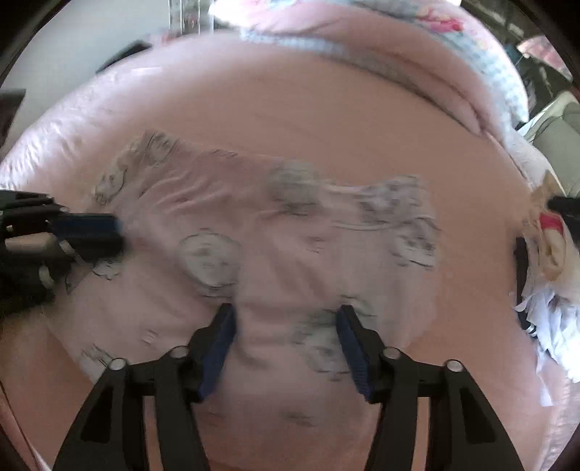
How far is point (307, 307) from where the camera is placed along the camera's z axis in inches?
4.18

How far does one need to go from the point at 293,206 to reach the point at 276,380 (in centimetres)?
9.2

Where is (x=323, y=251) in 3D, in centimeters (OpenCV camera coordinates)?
(1.8, 0.2, 11.4)

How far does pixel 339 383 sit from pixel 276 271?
0.216 feet

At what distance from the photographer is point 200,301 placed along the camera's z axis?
4.21 inches

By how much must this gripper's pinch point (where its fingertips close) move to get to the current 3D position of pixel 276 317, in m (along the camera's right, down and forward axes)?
(-0.007, -0.003, -0.026)

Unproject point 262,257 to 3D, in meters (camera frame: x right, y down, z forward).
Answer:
(-0.013, 0.005, 0.112)

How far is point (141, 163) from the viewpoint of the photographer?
0.424 feet

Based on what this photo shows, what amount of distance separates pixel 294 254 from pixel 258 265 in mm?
19

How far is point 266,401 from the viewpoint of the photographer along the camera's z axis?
9.2 cm

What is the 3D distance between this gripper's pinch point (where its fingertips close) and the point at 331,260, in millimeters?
40

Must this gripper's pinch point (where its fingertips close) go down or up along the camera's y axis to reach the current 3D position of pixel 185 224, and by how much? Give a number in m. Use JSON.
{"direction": "up", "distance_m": 0.049}

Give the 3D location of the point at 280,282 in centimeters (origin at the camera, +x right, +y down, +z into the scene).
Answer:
(-0.5, 1.7, 10.8)

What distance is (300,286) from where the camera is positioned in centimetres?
10.8

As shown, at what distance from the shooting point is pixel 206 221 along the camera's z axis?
11.8 cm

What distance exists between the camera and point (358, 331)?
0.283 ft

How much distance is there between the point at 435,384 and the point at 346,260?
76 mm

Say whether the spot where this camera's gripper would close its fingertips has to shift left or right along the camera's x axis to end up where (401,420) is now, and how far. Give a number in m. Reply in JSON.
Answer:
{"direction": "right", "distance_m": 0.028}

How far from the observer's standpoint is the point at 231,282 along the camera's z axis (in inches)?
4.25

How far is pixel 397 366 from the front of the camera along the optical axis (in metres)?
0.063
